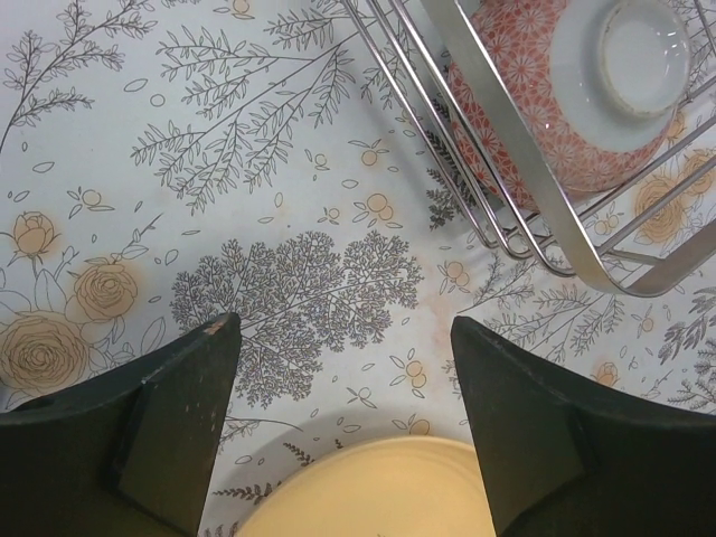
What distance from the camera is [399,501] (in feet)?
0.814

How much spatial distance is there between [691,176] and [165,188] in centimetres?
23.9

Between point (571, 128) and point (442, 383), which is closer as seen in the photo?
point (571, 128)

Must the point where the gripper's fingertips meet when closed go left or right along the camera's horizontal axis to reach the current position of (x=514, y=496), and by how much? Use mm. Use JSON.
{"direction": "right", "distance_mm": 38}

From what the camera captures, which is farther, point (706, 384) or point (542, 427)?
point (706, 384)

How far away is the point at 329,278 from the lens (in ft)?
0.767

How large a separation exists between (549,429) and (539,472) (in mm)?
11

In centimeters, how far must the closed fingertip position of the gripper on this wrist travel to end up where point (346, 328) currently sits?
8.9

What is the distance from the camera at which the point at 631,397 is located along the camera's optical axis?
0.081 metres

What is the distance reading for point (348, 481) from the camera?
0.236m

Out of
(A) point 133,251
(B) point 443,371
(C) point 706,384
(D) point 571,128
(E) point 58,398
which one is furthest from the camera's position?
(C) point 706,384

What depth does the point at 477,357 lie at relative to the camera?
123 mm

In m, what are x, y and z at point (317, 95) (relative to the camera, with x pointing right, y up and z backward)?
(-0.016, 0.091, -0.225)

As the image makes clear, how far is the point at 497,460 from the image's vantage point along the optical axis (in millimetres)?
107

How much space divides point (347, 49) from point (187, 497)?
213 mm

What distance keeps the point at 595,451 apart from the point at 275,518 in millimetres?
201

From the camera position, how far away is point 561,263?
26.9 cm

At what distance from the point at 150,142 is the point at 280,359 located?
0.124 meters

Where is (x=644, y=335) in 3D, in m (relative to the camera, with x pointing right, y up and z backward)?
(0.198, -0.042, -0.291)

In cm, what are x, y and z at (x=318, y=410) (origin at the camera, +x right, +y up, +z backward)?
(-1.7, -7.4, -23.7)

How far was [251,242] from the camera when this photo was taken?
22.2cm

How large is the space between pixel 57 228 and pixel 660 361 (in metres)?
0.369

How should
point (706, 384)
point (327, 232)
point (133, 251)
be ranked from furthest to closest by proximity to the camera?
point (706, 384)
point (327, 232)
point (133, 251)

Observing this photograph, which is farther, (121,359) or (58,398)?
(121,359)

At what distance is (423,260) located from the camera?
0.246m

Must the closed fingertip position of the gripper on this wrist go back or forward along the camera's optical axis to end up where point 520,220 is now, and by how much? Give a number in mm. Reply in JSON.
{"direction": "forward", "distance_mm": 19}

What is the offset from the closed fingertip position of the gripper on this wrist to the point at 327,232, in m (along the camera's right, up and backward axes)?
(-0.010, 0.039, -0.082)
